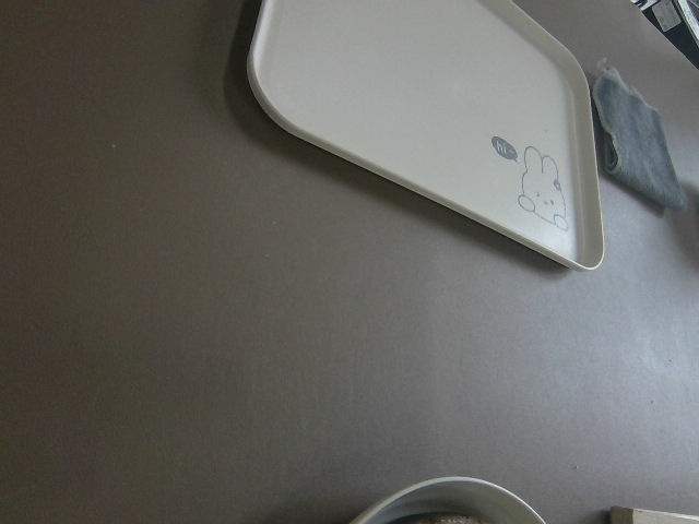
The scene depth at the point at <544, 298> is thirty-six centimetres.
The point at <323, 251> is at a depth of twenty-six centimetres.
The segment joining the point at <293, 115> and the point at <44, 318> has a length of fifteen centimetres.
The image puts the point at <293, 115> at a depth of twenty-seven centimetres.
